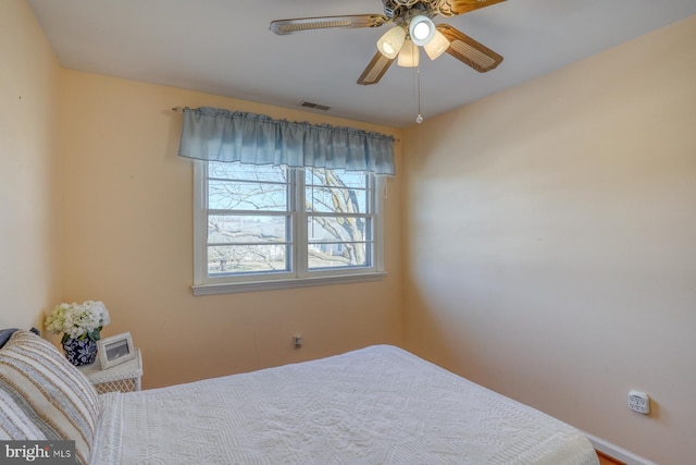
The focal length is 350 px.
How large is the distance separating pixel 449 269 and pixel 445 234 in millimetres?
308

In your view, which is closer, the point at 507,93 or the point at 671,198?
the point at 671,198

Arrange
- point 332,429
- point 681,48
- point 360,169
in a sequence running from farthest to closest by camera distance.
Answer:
1. point 360,169
2. point 681,48
3. point 332,429

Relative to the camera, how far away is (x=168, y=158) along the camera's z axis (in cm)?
255

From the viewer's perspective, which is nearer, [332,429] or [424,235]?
[332,429]

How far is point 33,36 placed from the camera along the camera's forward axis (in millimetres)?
1694

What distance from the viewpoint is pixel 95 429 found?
3.92 feet

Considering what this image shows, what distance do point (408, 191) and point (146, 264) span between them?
2.35 m

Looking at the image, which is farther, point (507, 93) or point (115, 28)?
point (507, 93)

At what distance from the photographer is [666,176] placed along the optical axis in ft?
6.07

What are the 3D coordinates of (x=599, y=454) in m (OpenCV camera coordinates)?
(1.49, 1.32, 2.10)

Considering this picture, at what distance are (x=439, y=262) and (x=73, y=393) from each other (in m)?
2.67

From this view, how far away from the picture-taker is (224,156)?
8.70 feet

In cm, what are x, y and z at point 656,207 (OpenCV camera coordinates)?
(164, -13, 188)

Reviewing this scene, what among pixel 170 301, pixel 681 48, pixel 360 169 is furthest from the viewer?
pixel 360 169

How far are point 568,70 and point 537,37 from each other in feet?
1.57

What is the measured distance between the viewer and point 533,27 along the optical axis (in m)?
1.82

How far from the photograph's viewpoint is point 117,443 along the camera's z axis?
3.81 ft

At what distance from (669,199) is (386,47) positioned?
167cm

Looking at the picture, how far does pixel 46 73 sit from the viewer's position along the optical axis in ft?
6.32

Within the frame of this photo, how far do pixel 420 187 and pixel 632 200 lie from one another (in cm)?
168

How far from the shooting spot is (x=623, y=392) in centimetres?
200

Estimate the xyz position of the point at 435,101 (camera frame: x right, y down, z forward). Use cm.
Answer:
(70, -105, 284)
